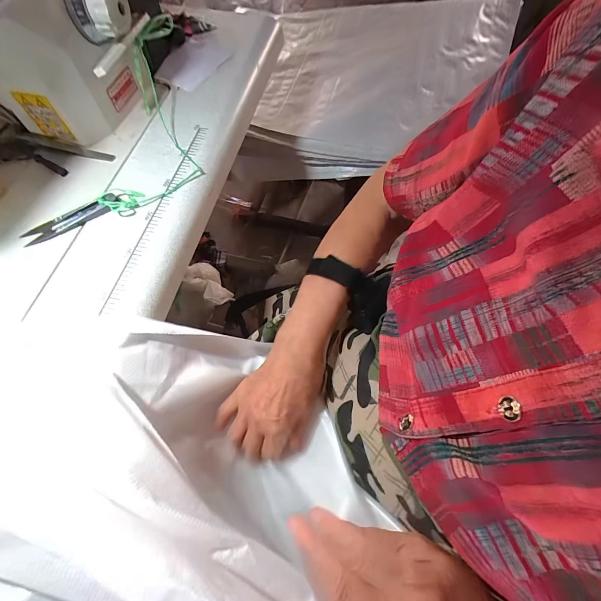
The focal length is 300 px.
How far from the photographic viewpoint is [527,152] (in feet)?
0.604

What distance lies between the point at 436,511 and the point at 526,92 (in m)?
0.282

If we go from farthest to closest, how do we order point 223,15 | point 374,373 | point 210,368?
point 223,15
point 210,368
point 374,373

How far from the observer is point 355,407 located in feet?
0.995

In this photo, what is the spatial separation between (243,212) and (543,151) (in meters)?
0.961

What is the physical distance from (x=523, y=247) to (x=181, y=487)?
30.5cm

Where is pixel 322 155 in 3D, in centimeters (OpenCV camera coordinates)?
(4.2, -28.5, 59.9)

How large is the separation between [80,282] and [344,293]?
0.854 ft

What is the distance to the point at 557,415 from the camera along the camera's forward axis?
16.4 centimetres

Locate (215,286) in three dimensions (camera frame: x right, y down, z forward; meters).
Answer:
(-0.142, -0.023, 0.509)

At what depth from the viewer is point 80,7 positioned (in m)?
0.293

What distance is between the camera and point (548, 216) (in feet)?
0.556

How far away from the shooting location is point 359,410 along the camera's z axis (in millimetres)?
299

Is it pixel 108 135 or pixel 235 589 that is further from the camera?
pixel 108 135

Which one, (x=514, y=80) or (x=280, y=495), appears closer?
(x=514, y=80)

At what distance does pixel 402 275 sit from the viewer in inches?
10.01

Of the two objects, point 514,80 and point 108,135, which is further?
point 108,135

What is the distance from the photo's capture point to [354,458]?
30.9cm

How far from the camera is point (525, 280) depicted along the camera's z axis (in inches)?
7.40

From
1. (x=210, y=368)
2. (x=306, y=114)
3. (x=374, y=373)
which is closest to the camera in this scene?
(x=374, y=373)

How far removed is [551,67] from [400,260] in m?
0.142

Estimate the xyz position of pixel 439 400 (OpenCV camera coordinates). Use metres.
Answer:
(0.097, 0.070, 0.212)

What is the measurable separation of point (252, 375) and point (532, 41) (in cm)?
34.9
